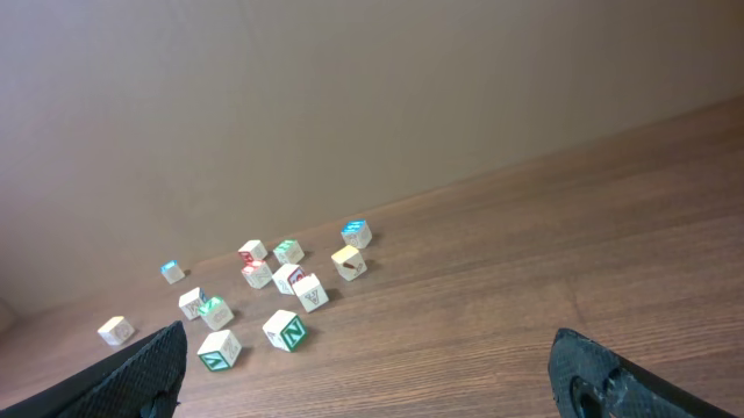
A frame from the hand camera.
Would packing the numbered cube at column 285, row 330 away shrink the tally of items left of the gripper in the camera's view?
yes
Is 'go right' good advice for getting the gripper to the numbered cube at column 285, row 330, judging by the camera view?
no
